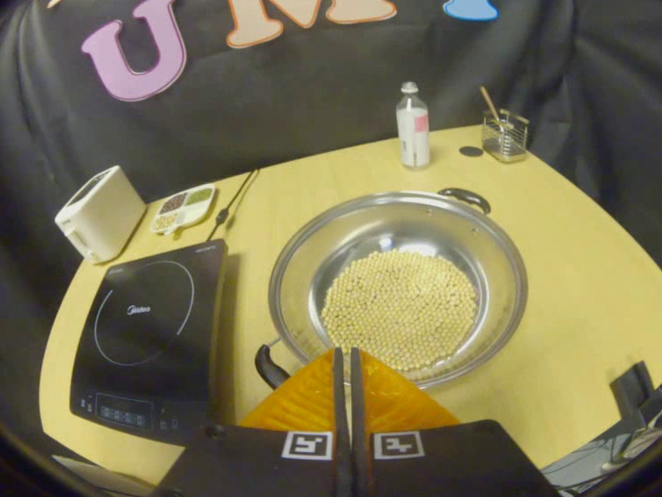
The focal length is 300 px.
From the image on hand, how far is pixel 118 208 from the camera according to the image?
1.742ft

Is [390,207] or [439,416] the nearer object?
[439,416]

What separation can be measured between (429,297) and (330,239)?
158 millimetres

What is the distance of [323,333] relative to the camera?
33.7cm

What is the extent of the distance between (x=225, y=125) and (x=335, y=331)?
1.839 ft

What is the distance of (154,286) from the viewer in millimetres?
373

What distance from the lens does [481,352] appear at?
0.795 ft

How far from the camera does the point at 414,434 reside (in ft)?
0.218

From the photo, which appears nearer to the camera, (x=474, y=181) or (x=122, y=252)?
(x=474, y=181)

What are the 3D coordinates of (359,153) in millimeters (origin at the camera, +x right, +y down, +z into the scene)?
(68, -258, 652)

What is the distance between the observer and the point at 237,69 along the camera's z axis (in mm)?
478

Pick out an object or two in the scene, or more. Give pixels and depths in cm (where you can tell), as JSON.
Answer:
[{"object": "wide steel pot", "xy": [397, 283], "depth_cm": 37.3}, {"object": "glass holder", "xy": [505, 135]}, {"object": "bottle", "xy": [412, 126], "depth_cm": 47.6}, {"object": "black induction cooktop", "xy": [150, 332], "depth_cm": 30.8}, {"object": "white toaster", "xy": [99, 213], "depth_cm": 45.9}]

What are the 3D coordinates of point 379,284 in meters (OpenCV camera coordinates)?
(0.064, 0.055, 0.378)

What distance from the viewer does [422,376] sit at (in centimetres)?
26.0

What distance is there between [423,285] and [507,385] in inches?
7.19

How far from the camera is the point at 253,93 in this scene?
1.748 ft

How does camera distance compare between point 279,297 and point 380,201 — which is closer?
point 279,297

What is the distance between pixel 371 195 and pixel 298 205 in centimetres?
20.5
